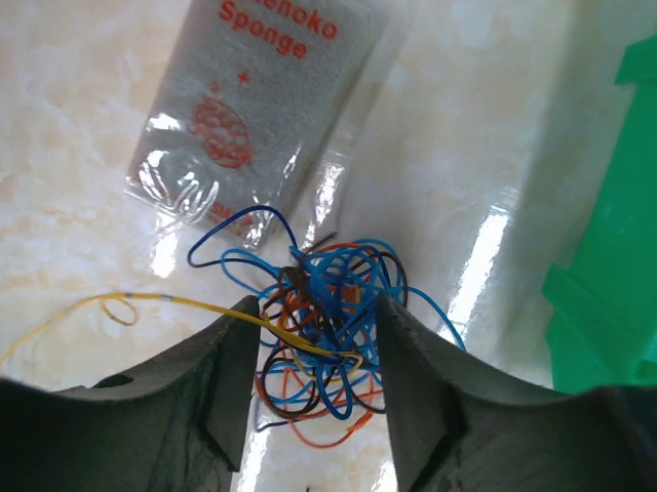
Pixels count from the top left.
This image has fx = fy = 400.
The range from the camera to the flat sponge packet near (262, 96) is 16 cm.
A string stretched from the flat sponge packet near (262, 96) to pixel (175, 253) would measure 10 cm.
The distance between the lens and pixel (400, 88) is 18 cm.
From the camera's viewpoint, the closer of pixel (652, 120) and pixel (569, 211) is pixel (652, 120).
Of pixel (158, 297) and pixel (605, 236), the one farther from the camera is pixel (158, 297).
